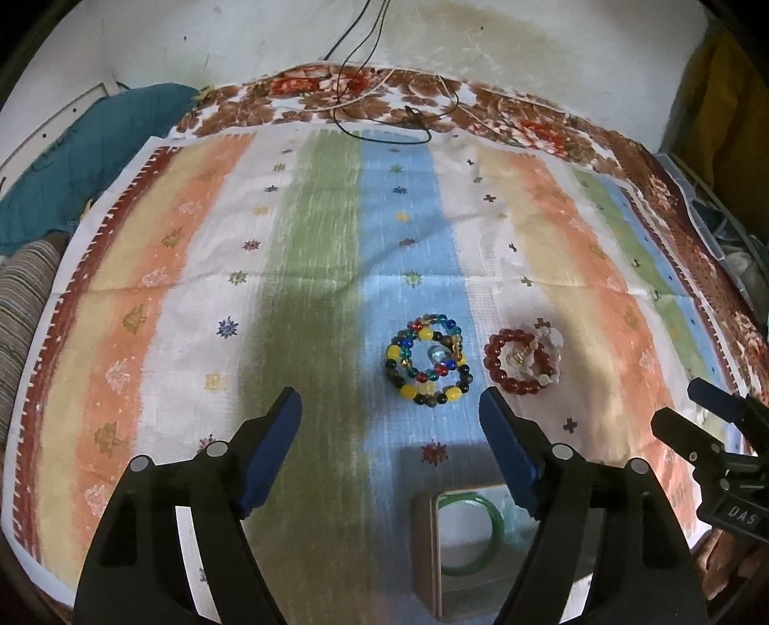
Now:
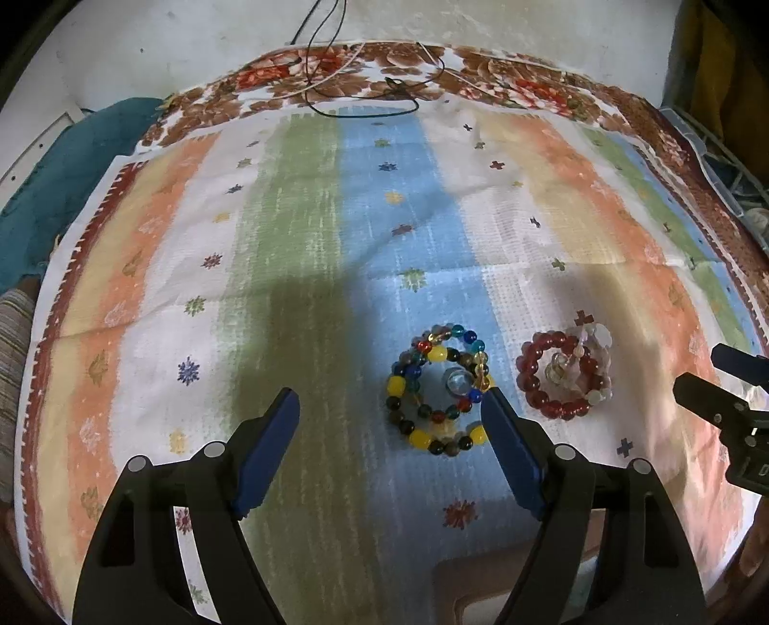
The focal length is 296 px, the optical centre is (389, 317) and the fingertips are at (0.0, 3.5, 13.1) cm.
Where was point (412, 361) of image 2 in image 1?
[407, 336]
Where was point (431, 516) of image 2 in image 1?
[413, 451]
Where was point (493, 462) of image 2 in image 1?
[461, 416]
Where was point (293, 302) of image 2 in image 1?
[319, 285]
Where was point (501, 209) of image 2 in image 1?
[485, 234]
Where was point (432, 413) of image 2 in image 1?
[418, 374]
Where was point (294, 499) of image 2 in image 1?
[310, 425]
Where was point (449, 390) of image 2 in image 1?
[432, 360]
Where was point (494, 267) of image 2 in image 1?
[474, 277]
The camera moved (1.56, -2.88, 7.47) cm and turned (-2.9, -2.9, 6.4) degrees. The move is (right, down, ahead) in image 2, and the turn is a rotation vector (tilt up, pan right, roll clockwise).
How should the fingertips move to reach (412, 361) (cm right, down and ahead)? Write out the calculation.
Same point in image 1: (407, 336)
Lens distortion: small
Corrected for the turn = (407, 336) rotated by (2.9, 2.9, -6.4) degrees = (423, 318)
Shift in y = 318 - 361 = -43 px
Pixels from centre = 318 - 317 = 1 px
Depth = (focal length × move down - pixels from centre × move ahead) / shift = (296 × (-2.88) - 1 × 7.47) / (-43) = (-852.48 - 7.47) / (-43) = -859.95 / (-43) = 20.0 cm
Right of the camera = (x - centre x) × depth / focal length = (412 - 389) × 20.0 / 296 = 1.6 cm
Down from the camera = (y - centre y) × depth / focal length = (361 - 317) × 20.0 / 296 = 3.0 cm
From the fingertips = (right, down, depth) - fingertips = (1.6, 3.0, 20.0) - (0.0, 3.5, 13.1) = (1.6, -0.5, 6.9) cm
Between the fingers? no
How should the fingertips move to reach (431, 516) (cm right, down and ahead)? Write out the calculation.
Same point in image 1: (413, 451)
Lens distortion: too large to triangulate
Depth by eye ≈ 15.0 cm
Right of the camera ≈ 2.6 cm
Down from the camera ≈ 12.2 cm
From the fingertips = (right, down, depth) - fingertips = (2.6, 12.2, 15.0) - (0.0, 3.5, 13.1) = (2.6, 8.7, 1.9) cm
Between the fingers? no
